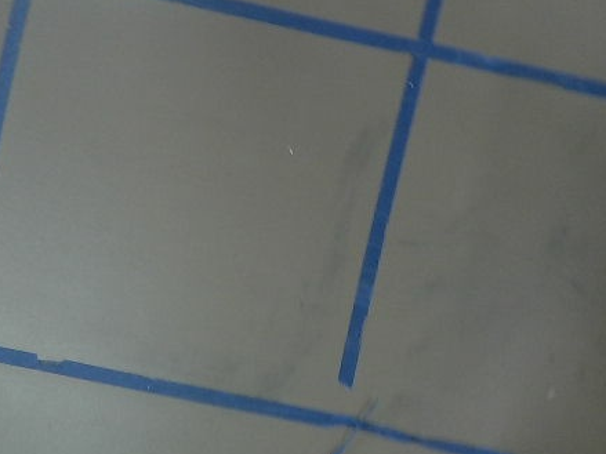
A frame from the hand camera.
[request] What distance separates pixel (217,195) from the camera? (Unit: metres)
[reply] 0.392
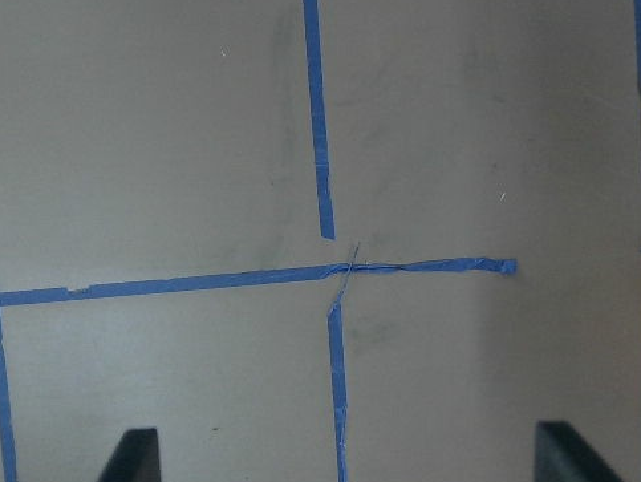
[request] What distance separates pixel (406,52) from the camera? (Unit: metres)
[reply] 0.434
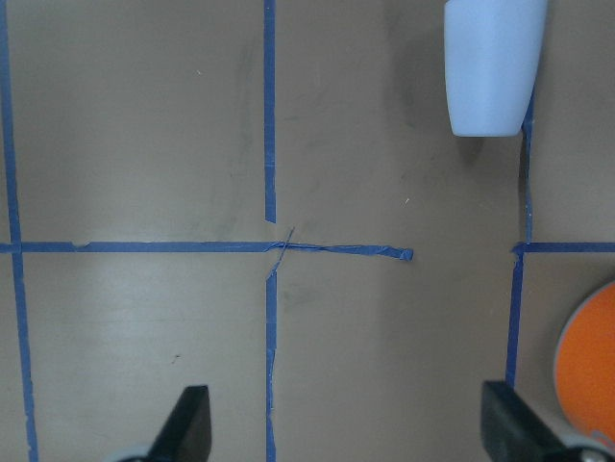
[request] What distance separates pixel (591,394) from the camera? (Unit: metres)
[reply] 0.381
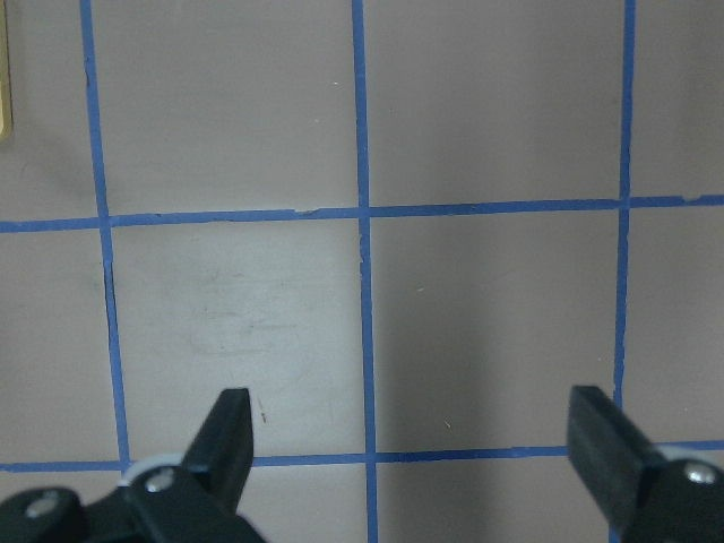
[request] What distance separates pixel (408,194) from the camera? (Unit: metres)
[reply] 0.481
